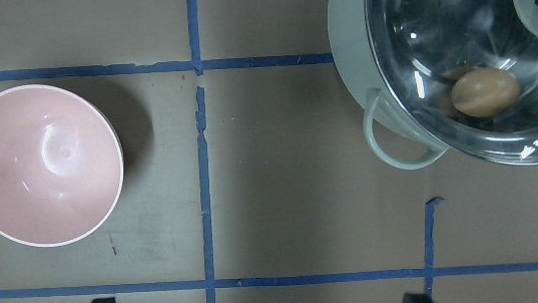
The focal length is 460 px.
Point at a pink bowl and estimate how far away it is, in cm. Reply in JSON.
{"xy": [40, 160], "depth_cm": 47.5}
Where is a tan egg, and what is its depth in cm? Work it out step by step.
Location: (485, 91)
Endpoints: (485, 68), (485, 116)
Size in the image = 116 - 68 = 48 px
Real size: about 3.8 cm
Depth = focal length * real size / size in the image = 460 * 3.8 / 48 = 36.4 cm
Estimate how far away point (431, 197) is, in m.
0.493
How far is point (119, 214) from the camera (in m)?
0.497
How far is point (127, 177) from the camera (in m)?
0.490
